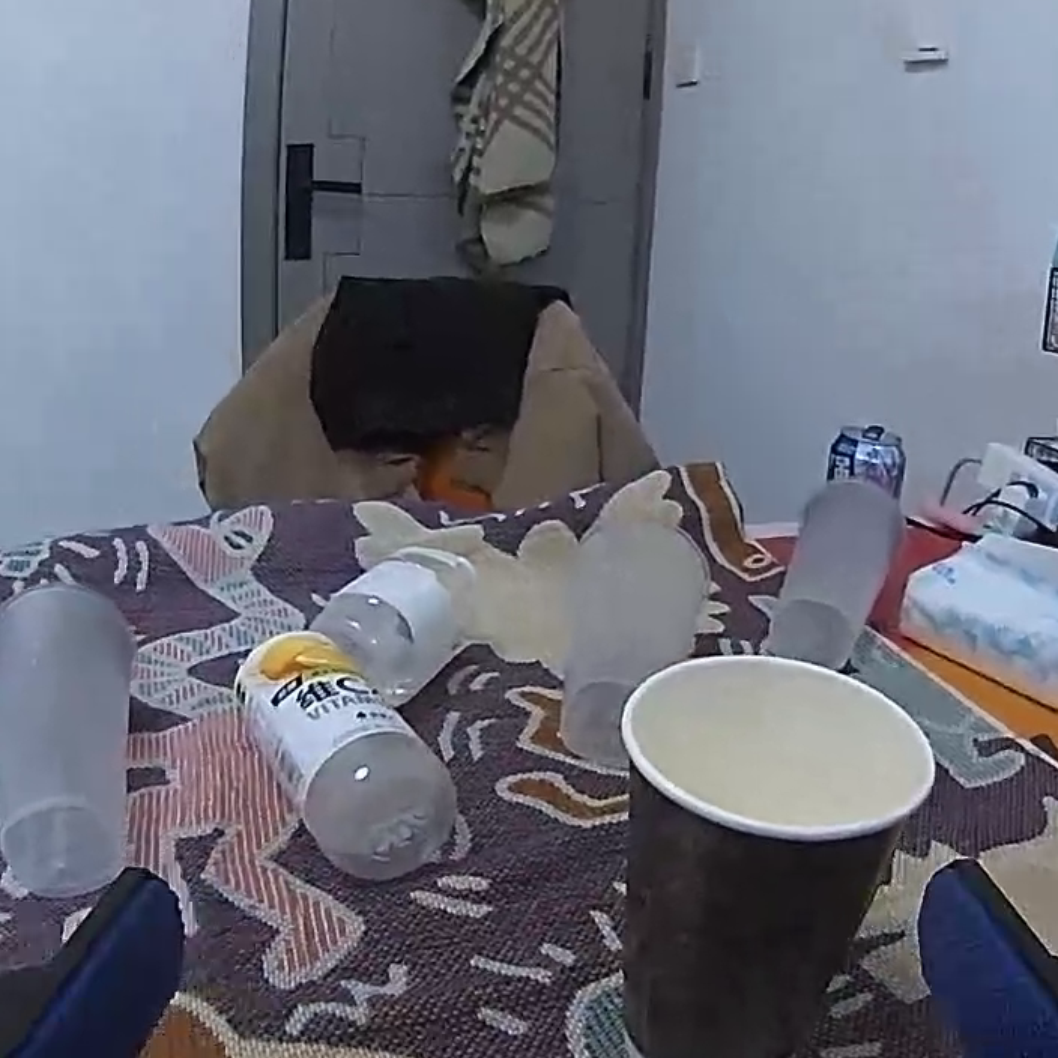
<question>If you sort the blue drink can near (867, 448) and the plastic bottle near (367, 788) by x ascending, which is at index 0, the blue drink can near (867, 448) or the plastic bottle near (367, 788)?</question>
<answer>the plastic bottle</answer>
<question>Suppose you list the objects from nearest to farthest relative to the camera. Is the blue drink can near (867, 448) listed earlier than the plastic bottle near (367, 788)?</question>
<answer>no</answer>
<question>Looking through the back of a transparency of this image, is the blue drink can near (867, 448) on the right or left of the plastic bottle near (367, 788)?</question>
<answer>left</answer>
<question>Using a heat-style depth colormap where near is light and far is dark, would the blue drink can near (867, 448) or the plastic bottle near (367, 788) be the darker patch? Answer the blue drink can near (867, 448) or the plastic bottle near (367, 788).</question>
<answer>the blue drink can</answer>
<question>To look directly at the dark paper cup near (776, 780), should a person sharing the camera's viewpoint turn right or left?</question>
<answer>right</answer>
